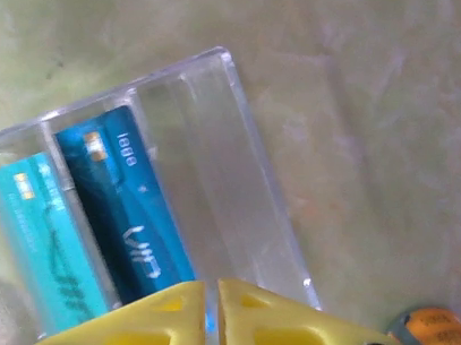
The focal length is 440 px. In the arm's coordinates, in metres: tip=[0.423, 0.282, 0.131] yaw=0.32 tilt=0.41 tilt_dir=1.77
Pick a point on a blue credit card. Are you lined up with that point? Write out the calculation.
Blue credit card: pixel (130, 221)
Spot straight below the gripper: (196, 201)
Error right in the image ≈ -0.026 m
Error up in the image ≈ 0.001 m
Image right, in the arm's axes = (cos(yaw), sin(yaw)) = (cos(0.32), sin(0.32)) = (0.949, 0.315)
Image up, in the arm's axes = (-sin(yaw), cos(yaw)) = (-0.315, 0.949)
Move = error right × image right + error up × image up = -0.026 × (0.949, 0.315) + 0.001 × (-0.315, 0.949) = (-0.025, -0.007) m
Target = tip + move = (0.423, 0.282) + (-0.025, -0.007) = (0.398, 0.275) m
Distance to move = √((-0.025)² + (-0.007)²) = 0.026 m
Lined up (within 0.02 m)? 0.026 ≥ 0.02, so no
